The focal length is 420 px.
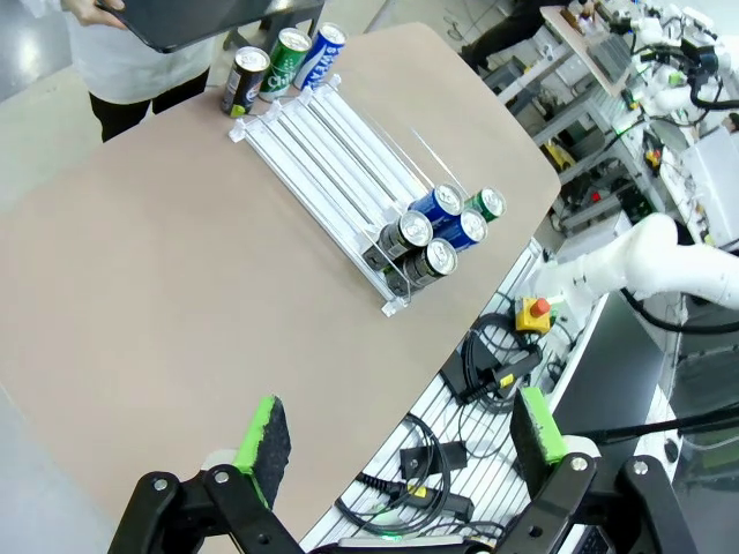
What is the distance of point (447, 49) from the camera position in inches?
38.55

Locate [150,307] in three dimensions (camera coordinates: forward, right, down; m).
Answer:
(0.478, -0.276, 0.032)

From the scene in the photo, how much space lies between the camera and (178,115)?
0.566 m

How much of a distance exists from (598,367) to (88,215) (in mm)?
1168

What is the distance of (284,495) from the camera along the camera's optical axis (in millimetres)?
487

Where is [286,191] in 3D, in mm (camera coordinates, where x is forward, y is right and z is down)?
(619, -126, -139)

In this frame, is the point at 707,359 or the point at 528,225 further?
the point at 707,359

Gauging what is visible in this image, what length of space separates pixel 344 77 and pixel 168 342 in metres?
0.588

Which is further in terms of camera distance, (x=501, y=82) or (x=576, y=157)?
(x=576, y=157)

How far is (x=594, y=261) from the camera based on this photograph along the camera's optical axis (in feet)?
2.915

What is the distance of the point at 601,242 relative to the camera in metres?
2.161

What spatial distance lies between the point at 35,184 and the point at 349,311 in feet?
4.512

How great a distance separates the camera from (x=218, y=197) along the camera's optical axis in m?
0.564

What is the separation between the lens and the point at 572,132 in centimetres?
273.5

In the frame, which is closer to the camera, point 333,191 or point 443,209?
point 443,209

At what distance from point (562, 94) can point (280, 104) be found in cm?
330.8

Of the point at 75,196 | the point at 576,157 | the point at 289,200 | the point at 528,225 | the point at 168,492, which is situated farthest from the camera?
the point at 576,157

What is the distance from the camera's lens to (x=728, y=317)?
272.6 centimetres

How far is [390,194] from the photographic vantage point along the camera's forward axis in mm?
711

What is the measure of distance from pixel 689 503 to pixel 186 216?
123.18 inches

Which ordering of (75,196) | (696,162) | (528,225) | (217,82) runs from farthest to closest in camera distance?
(696,162) > (217,82) > (528,225) > (75,196)

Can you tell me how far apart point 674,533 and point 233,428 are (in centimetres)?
50.0

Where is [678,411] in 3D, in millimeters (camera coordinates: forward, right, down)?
(2596, 2486, 1040)
